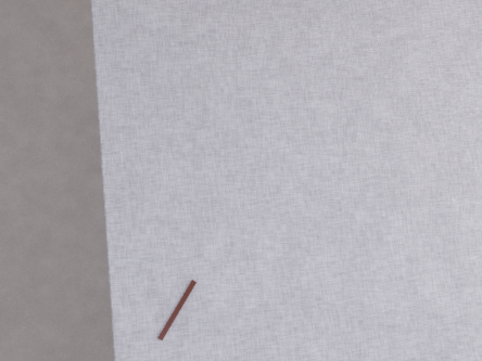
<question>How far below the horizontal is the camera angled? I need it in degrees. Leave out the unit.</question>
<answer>73</answer>
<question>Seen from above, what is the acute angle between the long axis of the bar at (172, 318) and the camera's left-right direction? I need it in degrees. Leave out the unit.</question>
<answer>60</answer>
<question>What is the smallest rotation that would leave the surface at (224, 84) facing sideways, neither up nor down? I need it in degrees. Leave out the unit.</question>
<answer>90</answer>
